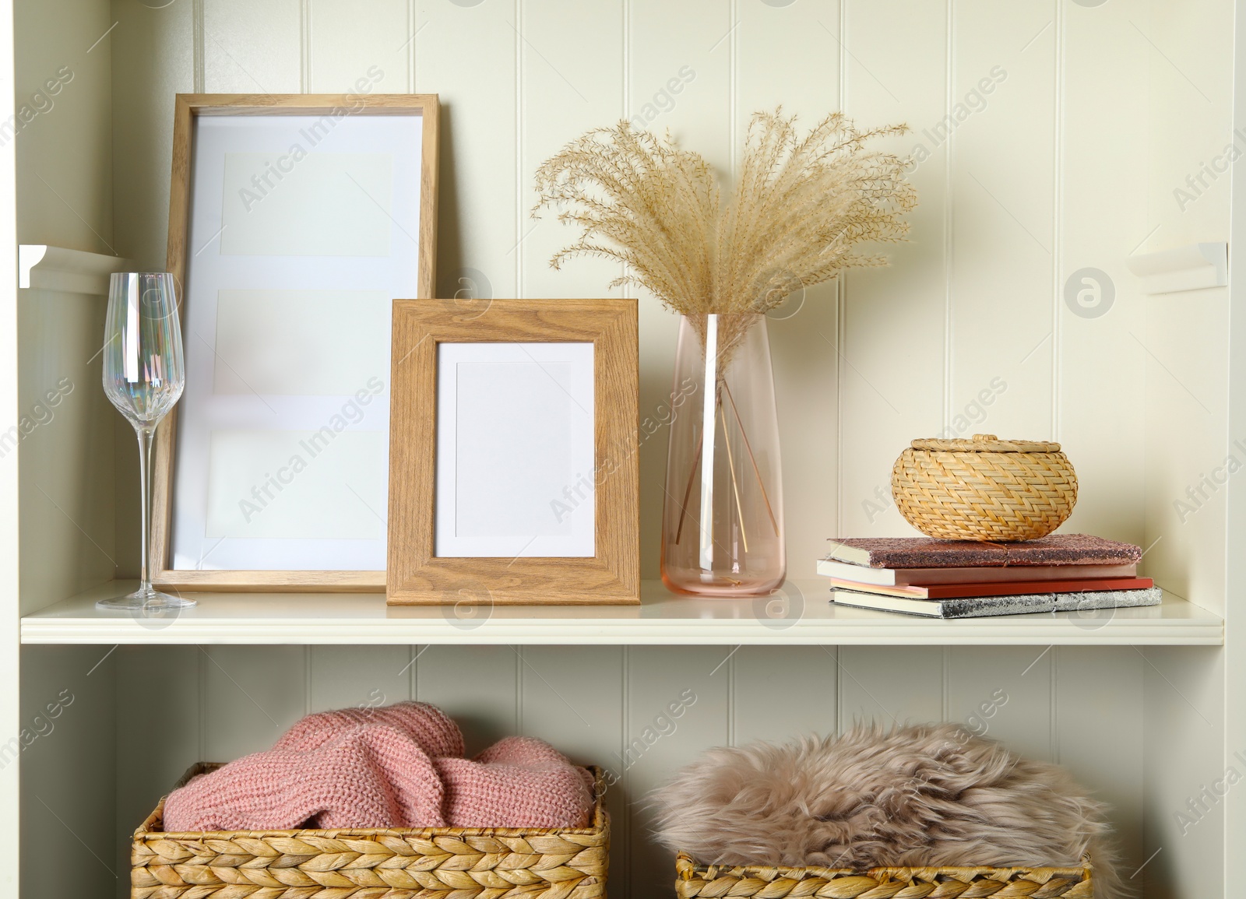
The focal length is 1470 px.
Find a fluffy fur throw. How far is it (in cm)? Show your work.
Position in the image: (886, 807)
Opposite edges: (654, 796), (1103, 815)
Apparent size = √((1103 − 654)² + (815 − 796)²) = 449 px
True size ≈ 29.7 cm
Distance = focal length × true size / apparent size = 1470 × 29.7 / 449 = 97.2 cm
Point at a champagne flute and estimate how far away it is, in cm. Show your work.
Position in the image: (143, 391)
Opposite edges: (141, 272), (146, 610)
Apparent size = √((146 − 141)² + (610 − 272)²) = 338 px
True size ≈ 22.6 cm
Distance = focal length × true size / apparent size = 1470 × 22.6 / 338 = 98.3 cm
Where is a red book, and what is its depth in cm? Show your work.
Position in the image: (997, 588)
Opposite edges: (832, 585), (1152, 583)
Apparent size = √((1152 − 832)² + (585 − 583)²) = 320 px
True size ≈ 21.4 cm
Distance = focal length × true size / apparent size = 1470 × 21.4 / 320 = 98.3 cm
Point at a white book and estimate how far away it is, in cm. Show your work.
Position in the image: (998, 602)
Opposite edges: (834, 602), (1163, 599)
Apparent size = √((1163 − 834)² + (602 − 599)²) = 329 px
True size ≈ 22.1 cm
Distance = focal length × true size / apparent size = 1470 × 22.1 / 329 = 98.7 cm
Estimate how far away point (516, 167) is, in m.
1.120
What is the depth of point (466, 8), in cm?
111.8
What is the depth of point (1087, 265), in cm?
111.8
